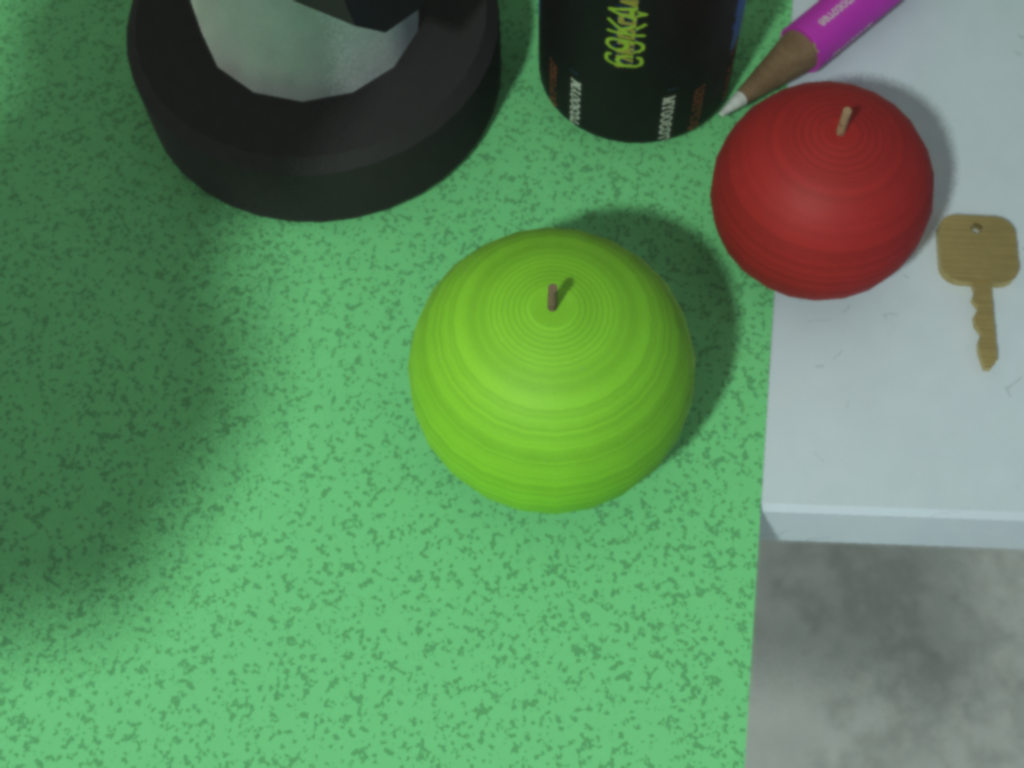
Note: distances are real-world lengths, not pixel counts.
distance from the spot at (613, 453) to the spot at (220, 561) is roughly 12.6 cm
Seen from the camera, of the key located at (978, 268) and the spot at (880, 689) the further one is the spot at (880, 689).
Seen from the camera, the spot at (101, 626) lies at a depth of 39.5 cm.
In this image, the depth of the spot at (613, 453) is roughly 35.7 cm.
